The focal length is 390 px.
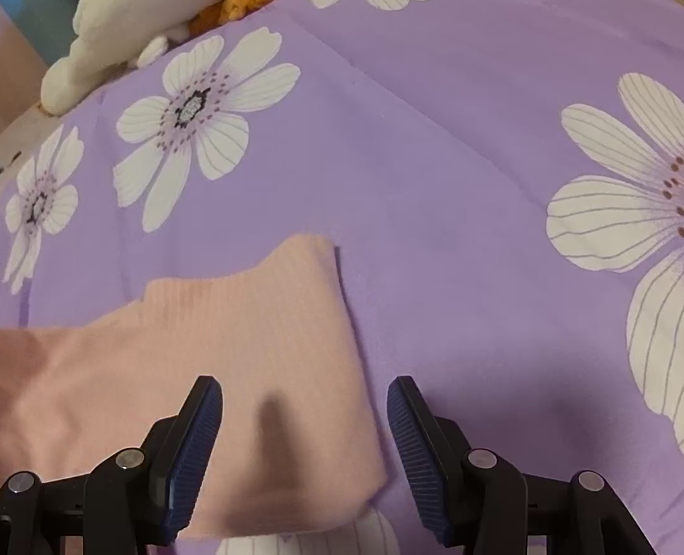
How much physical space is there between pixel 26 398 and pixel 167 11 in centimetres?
52.2

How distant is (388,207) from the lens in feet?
0.722

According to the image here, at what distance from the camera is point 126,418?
0.568 feet

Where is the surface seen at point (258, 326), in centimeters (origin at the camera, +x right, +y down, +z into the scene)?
(-4.2, 2.5, 19.5)

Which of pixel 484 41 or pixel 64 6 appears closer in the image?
pixel 484 41

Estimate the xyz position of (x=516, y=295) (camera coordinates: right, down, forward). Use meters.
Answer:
(0.081, 0.008, 0.168)

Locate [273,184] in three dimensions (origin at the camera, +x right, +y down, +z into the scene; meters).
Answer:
(-0.048, -0.066, 0.265)

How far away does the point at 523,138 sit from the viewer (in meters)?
0.218

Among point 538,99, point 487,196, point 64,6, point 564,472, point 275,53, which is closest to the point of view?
point 564,472

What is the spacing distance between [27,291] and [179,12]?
43.8 cm

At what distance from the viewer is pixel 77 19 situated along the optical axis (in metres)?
0.423

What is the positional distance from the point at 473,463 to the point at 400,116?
239 mm

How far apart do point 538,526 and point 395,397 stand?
0.061 metres

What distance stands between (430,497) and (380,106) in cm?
26.3

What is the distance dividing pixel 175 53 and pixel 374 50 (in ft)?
0.933

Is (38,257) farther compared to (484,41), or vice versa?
(38,257)

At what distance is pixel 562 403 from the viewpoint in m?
0.134

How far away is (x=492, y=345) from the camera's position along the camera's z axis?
15.9 cm

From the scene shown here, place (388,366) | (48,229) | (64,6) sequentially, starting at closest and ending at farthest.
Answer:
1. (388,366)
2. (48,229)
3. (64,6)

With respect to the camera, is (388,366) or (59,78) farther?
(59,78)

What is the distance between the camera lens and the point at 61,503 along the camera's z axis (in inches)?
2.21

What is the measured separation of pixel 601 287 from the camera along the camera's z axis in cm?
15.3

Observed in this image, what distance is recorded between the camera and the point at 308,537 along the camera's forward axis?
0.136 meters
